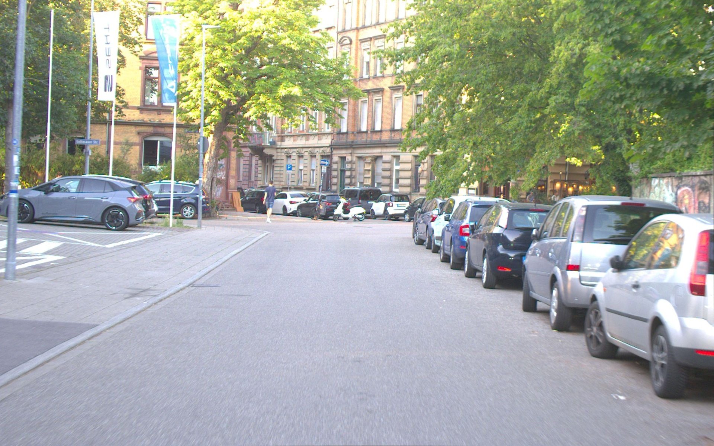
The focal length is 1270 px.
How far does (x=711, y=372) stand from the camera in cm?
969

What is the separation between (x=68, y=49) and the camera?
50.1m

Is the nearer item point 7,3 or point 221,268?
point 221,268

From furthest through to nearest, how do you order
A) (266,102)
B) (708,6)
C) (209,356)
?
(266,102), (708,6), (209,356)

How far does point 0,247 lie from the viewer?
2517 centimetres

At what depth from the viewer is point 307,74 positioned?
56.4 meters

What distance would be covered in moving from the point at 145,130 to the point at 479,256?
46.3 meters

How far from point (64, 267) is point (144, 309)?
593 cm

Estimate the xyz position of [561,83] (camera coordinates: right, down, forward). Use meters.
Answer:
(4.95, -3.22, 30.48)

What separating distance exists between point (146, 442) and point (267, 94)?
49661 millimetres

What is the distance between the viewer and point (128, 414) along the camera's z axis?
857cm

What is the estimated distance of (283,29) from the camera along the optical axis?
195 feet

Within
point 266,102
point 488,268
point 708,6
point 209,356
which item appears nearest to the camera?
point 209,356

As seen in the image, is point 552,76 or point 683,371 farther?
point 552,76

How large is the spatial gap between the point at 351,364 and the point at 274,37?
46333 mm

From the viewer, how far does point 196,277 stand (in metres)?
22.3

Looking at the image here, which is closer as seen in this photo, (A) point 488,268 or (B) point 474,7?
(A) point 488,268

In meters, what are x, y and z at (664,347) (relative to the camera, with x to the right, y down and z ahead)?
(2.47, 1.02, 10.14)

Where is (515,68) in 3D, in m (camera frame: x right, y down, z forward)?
(4.31, -3.99, 34.20)

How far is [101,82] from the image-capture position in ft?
156

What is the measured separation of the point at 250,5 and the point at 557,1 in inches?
1189

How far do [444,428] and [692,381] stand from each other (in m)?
2.39

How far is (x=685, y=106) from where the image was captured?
20.3m
